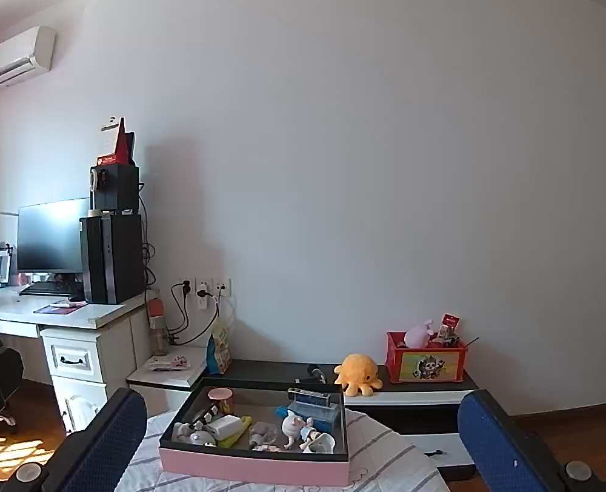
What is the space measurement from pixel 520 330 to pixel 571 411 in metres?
0.731

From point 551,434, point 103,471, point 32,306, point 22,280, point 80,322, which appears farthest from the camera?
point 22,280

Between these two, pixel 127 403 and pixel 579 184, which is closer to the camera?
pixel 127 403

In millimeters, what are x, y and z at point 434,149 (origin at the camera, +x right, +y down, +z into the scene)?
(614, -461, 1642)

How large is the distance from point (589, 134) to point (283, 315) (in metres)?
1.962

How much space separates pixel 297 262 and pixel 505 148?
3.847ft

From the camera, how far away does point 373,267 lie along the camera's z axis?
168.4 cm

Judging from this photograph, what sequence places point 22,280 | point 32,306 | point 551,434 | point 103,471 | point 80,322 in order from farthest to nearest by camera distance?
point 22,280
point 551,434
point 32,306
point 80,322
point 103,471

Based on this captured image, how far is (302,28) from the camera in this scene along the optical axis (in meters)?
1.648

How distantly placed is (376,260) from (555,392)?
134.2 centimetres

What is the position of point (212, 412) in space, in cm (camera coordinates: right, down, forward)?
(-15.8, 28.6, 58.6)

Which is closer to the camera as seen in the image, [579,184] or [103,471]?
[103,471]

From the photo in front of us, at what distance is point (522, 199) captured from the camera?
5.324 ft

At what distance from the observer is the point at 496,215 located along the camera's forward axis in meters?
1.637

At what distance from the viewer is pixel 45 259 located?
1614mm

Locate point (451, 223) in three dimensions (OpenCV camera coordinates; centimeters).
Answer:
(69.4, -11.5, 165.3)

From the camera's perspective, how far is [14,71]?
5.301ft

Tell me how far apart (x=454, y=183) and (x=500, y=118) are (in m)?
0.454

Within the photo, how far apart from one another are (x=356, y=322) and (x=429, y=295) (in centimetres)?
37.1

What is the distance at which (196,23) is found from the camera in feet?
5.488

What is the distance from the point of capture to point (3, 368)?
106 mm

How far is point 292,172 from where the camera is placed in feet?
5.528

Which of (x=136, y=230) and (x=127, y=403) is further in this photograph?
(x=136, y=230)
